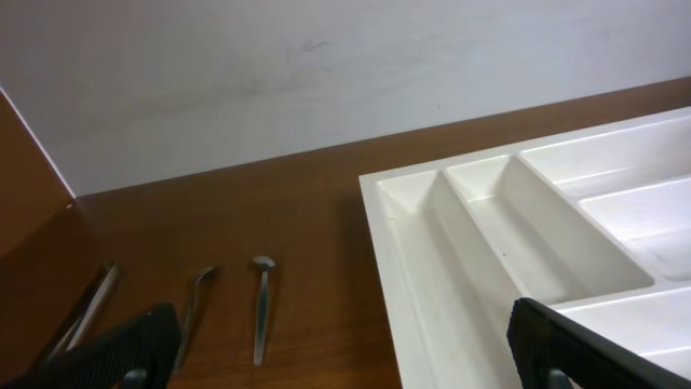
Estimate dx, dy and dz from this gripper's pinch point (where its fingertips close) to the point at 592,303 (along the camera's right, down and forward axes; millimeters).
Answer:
(153, 33, 120)

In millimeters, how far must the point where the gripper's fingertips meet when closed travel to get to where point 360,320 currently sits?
220

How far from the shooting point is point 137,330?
0.077 m

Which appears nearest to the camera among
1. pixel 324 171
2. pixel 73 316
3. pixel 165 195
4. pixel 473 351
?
pixel 473 351

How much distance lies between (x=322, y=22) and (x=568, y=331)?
54.5 centimetres

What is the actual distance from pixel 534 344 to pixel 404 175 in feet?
1.056

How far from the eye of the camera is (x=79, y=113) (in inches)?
22.90

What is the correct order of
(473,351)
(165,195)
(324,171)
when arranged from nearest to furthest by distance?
(473,351) < (324,171) < (165,195)

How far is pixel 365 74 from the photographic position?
566 mm

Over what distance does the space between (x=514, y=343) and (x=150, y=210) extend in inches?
23.22

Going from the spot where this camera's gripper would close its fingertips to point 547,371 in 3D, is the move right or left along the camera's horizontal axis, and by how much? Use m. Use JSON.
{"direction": "right", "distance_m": 0.048}

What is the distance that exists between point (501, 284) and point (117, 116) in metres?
0.631

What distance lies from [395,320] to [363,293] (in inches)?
3.29

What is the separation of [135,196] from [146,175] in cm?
4.6

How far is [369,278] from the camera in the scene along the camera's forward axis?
13.41 inches

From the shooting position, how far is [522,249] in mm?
335

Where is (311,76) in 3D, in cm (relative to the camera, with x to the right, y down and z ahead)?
(-5.8, -19.2, 56.5)

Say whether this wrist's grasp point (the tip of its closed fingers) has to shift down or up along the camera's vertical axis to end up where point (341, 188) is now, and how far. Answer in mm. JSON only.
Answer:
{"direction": "up", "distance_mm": 43}

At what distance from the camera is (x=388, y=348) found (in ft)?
0.899

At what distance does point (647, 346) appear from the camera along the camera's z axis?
0.744 ft

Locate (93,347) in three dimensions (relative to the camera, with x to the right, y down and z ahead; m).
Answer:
(-0.049, 0.029, 0.067)

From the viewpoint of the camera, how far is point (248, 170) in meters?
0.612

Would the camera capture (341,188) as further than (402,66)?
No

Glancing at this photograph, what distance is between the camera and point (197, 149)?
62.0 centimetres

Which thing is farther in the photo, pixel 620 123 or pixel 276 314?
pixel 620 123

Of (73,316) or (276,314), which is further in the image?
(73,316)

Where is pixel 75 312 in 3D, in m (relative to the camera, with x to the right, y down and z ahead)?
(-0.295, 0.127, 0.375)
